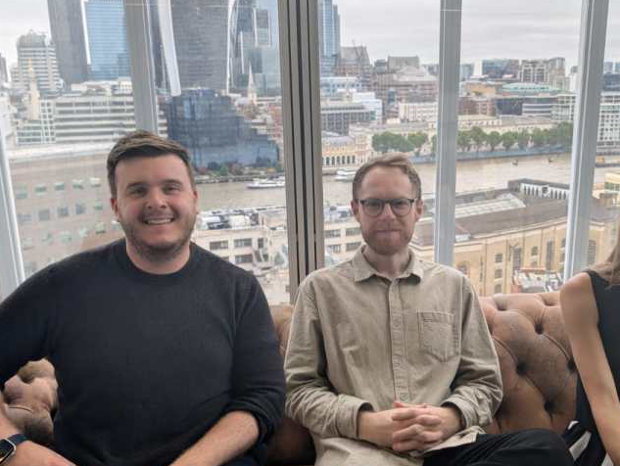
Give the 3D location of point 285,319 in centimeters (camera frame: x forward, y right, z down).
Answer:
(195, -8, 29)

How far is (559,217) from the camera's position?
2.42 meters

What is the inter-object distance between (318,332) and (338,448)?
1.10ft

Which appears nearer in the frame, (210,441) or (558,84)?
(210,441)

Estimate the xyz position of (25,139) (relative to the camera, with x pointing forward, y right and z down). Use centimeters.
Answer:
(220, -101, -33)

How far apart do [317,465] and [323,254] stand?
2.96 feet

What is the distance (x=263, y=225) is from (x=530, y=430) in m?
1.27

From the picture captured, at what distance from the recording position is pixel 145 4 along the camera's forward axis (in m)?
2.11

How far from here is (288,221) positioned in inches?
88.8

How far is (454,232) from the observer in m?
2.36

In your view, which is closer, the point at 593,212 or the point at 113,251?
the point at 113,251

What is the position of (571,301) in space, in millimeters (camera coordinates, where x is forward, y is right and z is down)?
(1492, 700, 182)

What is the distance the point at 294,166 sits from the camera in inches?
87.2

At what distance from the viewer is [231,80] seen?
217 cm

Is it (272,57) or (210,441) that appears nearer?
(210,441)

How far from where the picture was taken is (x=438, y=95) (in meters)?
2.23

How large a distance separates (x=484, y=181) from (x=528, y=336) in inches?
29.3

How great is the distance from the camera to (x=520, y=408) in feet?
5.78

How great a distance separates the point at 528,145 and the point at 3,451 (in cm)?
204

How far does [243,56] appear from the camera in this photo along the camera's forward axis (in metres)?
2.15

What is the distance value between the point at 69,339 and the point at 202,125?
38.4 inches
